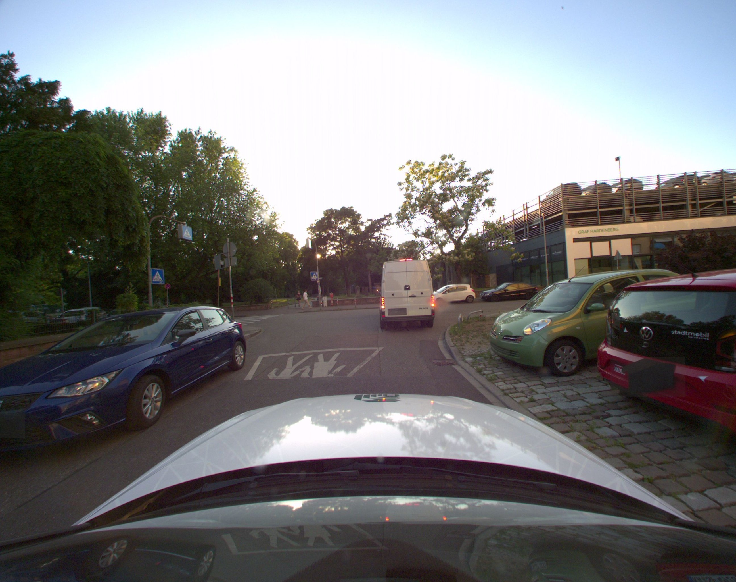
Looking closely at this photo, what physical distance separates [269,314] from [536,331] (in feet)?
73.3

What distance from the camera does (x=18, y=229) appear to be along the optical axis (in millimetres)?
5810

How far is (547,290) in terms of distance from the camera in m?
5.53

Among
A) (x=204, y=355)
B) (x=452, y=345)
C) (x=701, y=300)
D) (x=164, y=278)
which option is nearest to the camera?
(x=701, y=300)

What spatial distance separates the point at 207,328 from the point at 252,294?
2478 cm

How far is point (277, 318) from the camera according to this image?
18333mm

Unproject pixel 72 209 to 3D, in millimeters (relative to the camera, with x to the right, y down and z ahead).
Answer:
(-6915, -1822, 6331)

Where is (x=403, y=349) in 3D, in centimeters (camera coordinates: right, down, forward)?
(78, 154, 721)

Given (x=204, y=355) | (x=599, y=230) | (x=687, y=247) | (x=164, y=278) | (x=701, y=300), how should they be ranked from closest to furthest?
(x=701, y=300) → (x=204, y=355) → (x=687, y=247) → (x=164, y=278) → (x=599, y=230)

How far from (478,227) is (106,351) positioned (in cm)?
2443

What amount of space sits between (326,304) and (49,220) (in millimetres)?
20574

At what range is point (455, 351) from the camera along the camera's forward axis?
6387mm

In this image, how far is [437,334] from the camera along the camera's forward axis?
29.9 feet

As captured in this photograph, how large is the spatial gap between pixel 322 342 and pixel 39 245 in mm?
7329

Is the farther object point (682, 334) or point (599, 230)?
point (599, 230)

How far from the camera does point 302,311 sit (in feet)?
77.1

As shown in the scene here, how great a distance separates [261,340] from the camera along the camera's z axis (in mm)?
9410

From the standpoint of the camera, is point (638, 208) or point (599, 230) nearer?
point (599, 230)

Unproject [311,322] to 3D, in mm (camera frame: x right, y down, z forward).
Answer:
(-3145, 1680, 14029)

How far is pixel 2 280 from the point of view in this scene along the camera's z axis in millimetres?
6719

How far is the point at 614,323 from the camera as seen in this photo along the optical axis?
3148 mm

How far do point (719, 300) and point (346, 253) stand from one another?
137 ft

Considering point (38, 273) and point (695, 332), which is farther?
point (38, 273)
